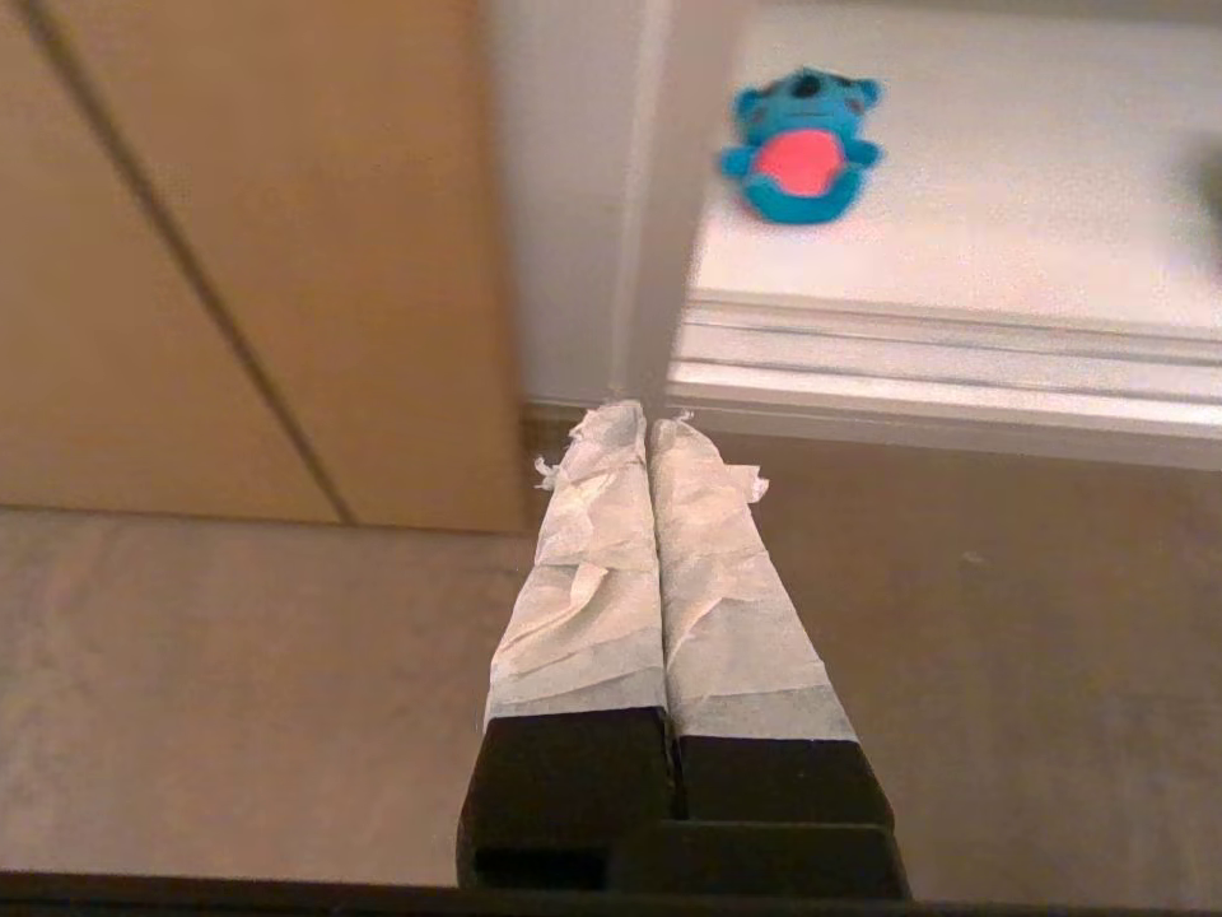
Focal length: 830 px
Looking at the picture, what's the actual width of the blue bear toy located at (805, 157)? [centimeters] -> 13.8 centimeters.
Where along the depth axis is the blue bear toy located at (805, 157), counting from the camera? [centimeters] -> 74.7 centimeters.
